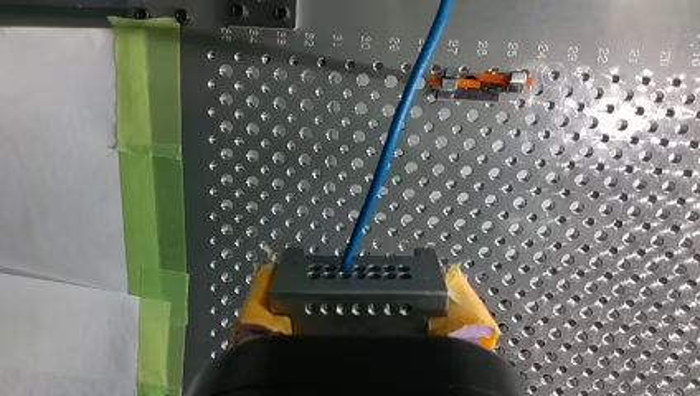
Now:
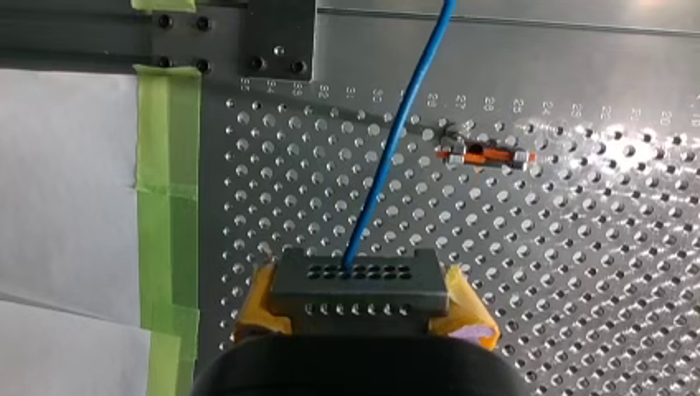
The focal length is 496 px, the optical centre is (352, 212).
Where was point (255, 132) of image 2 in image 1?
[238, 86]
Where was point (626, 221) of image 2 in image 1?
[624, 169]
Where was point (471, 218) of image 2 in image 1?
[465, 171]
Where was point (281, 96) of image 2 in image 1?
[264, 46]
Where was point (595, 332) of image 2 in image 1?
[592, 284]
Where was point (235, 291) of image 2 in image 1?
[224, 253]
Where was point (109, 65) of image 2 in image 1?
[83, 18]
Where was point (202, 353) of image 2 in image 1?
[193, 318]
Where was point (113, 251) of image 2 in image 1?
[96, 216]
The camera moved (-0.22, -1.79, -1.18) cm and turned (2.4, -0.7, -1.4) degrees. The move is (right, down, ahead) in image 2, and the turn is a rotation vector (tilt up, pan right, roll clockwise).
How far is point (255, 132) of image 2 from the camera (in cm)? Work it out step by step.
In image 1: (238, 86)
Lens distortion: small
Without the rotation = (238, 86) rotated by (-2.4, 0.7, 1.4) degrees = (248, 106)
Disparity in y = 106 - 132 = -26 px
Pixels from centre = 106 - 212 = -106 px
Depth = (focal length × move down - pixels from centre × move ahead) / disparity = (496 × (-1.79) - (-106) × (-1.18)) / (-26) = (-887.84 - 125.08) / (-26) = -1012.92 / (-26) = 39.0 cm
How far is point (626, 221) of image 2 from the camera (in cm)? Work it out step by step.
In image 1: (624, 169)
Lens distortion: small
Without the rotation = (624, 169) rotated by (-2.4, 0.7, 1.4) degrees = (632, 196)
Disparity in y = 196 - 221 = -25 px
Pixels from centre = 196 - 212 = -16 px
Depth = (focal length × move down - pixels from centre × move ahead) / disparity = (496 × (-1.79) - (-16) × (-1.18)) / (-25) = (-887.84 - 18.88) / (-25) = -906.72 / (-25) = 36.3 cm
